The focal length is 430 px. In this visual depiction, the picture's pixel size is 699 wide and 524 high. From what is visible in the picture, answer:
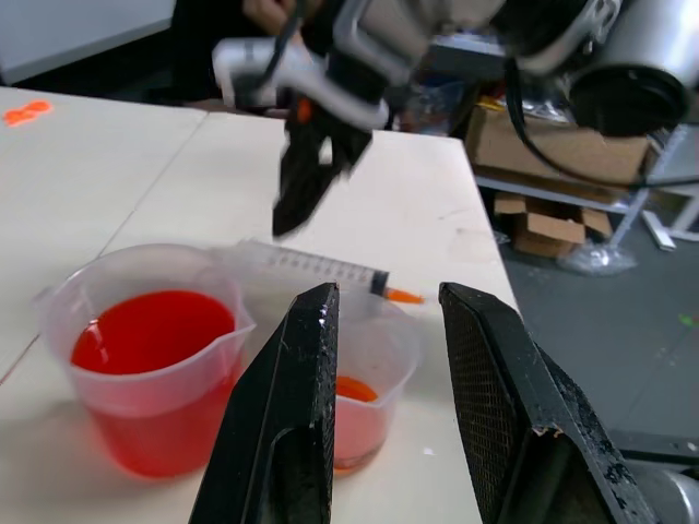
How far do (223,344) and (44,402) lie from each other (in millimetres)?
168

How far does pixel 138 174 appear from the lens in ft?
1.656

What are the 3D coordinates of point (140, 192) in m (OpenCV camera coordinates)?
(-0.230, -0.084, 0.476)

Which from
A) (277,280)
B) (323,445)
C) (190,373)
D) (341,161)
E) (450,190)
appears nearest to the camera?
(323,445)

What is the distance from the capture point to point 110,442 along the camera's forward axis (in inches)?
9.11

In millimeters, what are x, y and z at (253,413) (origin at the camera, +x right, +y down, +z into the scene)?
(-13, 21, 61)

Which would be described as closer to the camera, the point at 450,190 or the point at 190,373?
the point at 190,373

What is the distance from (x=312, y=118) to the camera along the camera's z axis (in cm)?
27.1

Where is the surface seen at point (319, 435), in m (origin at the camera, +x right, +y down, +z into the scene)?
(-0.004, 0.023, 0.060)

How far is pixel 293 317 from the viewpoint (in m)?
0.078

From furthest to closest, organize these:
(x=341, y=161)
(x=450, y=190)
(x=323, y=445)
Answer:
(x=450, y=190)
(x=341, y=161)
(x=323, y=445)

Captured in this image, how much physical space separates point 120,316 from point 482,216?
41.5cm

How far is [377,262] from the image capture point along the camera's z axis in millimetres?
421

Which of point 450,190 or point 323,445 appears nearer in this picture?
point 323,445

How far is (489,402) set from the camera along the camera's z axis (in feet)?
0.221

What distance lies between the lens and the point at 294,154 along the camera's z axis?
28.8 centimetres

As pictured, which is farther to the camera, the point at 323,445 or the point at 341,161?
the point at 341,161

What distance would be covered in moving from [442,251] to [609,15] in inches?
10.03

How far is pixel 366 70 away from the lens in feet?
0.840

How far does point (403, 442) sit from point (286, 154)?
0.209 metres

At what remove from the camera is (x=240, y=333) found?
217mm

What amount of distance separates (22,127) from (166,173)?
22.9 centimetres

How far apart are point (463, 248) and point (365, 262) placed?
120 millimetres
